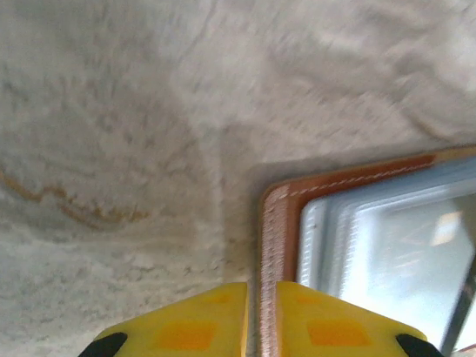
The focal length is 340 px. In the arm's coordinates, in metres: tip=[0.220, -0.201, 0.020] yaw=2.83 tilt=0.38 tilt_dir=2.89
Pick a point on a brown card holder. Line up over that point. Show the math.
Brown card holder: at (285, 198)
Going straight down, the gripper lands at: (252, 283)
Offset right in the picture ≈ 0.010 m
Offset up in the picture ≈ 0.027 m
Picture right, in the arm's axes = (cos(yaw), sin(yaw)) = (cos(2.83), sin(2.83)) = (-0.952, 0.307)
Picture up, in the arm's axes = (-sin(yaw), cos(yaw)) = (-0.307, -0.952)
Move = offset right · picture right + offset up · picture up = 0.010 · (-0.952, 0.307) + 0.027 · (-0.307, -0.952) = (-0.018, -0.023) m
Goal = tip + move = (0.220, -0.201) + (-0.018, -0.023) = (0.202, -0.224) m
Length of the move = √((-0.018)² + (-0.023)²) = 0.029 m
Already lined up (within 0.02 m)? 0.029 ≥ 0.02, so no
